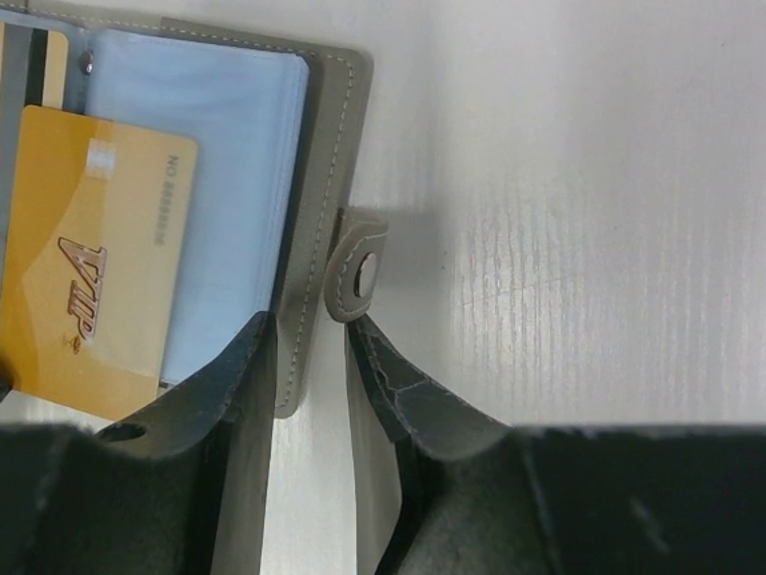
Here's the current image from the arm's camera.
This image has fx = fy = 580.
> An arrow in the image starts at the gold VIP card at column 103, row 171 and ends at the wallet at column 264, row 95. Ignoring vertical movement, which way does it point, left or right?
Right.
> After a left-right flip of the image, is the gold VIP card at column 103, row 171 to the right or left of the wallet at column 264, row 95?
Right.
